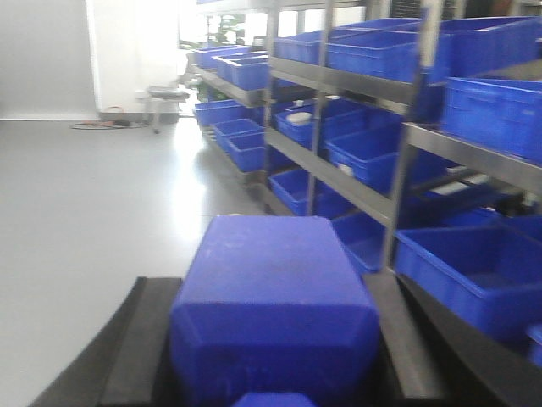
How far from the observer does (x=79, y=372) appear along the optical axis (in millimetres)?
75

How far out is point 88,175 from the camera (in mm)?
3480

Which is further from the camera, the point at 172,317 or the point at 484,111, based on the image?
the point at 484,111

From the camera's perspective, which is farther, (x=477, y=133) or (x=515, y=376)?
(x=477, y=133)

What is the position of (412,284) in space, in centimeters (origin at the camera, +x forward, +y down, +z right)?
(11.6, 2.6, 3.9)

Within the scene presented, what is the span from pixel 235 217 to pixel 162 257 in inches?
91.90

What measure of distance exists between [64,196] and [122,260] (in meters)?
1.07

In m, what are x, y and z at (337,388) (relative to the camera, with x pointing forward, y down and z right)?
(0.082, 0.039, 0.013)

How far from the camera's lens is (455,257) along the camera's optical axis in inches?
50.44

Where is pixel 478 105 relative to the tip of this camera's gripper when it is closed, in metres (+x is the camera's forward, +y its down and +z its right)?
(0.888, -0.230, 0.497)

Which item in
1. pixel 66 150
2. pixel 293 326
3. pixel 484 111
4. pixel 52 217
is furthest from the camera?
pixel 66 150

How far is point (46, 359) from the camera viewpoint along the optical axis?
5.377ft

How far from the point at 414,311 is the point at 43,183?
3648 mm

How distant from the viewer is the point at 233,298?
0.08m

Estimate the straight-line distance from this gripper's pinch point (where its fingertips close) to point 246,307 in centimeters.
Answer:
3.9

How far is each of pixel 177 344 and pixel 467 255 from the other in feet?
4.53

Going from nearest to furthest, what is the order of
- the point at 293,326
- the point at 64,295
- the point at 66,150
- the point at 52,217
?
the point at 293,326
the point at 64,295
the point at 52,217
the point at 66,150

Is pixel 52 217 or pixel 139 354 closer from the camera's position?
pixel 139 354

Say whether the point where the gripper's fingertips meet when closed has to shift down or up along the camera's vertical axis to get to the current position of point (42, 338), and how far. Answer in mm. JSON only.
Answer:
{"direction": "down", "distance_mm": 581}

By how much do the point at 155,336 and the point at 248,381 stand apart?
0.02m

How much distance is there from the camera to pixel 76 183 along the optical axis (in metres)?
3.31

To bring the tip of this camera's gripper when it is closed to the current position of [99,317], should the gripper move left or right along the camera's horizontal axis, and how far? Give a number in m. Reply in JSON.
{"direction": "left", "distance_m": 0.745}

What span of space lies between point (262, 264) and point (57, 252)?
97.27 inches

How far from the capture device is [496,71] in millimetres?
1291

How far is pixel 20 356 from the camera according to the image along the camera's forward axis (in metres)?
1.65

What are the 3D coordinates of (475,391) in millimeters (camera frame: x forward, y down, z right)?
(83, 40, 40)

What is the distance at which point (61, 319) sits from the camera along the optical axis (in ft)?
6.04
